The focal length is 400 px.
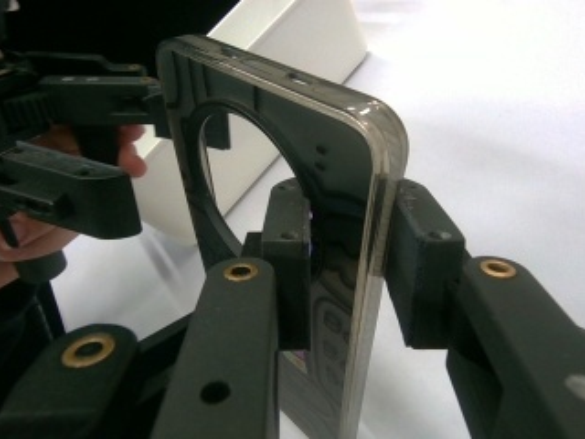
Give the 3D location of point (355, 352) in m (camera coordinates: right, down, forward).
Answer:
(0.017, 0.035, 0.104)

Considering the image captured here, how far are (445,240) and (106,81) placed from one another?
16.5 cm

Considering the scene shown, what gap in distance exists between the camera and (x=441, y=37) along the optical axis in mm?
349

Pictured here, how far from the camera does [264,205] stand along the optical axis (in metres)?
0.347

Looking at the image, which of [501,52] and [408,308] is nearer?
[408,308]

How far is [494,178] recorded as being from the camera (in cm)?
23.8

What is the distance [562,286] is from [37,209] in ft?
0.717

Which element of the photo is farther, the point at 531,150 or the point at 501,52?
the point at 501,52

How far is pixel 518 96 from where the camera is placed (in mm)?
263

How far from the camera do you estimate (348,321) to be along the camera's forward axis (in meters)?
0.100

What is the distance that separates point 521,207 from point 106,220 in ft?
0.685

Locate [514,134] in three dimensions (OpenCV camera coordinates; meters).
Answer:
(0.144, -0.055, 0.247)

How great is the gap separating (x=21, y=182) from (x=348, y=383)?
11.5 cm

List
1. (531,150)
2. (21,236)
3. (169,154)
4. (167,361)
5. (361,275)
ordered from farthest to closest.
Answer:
(169,154), (531,150), (21,236), (361,275), (167,361)

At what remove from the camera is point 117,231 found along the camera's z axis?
127 millimetres

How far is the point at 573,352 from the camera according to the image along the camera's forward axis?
4.9cm

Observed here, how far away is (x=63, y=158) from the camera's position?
0.122m

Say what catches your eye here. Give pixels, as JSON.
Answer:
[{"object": "case", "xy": [361, 183]}]
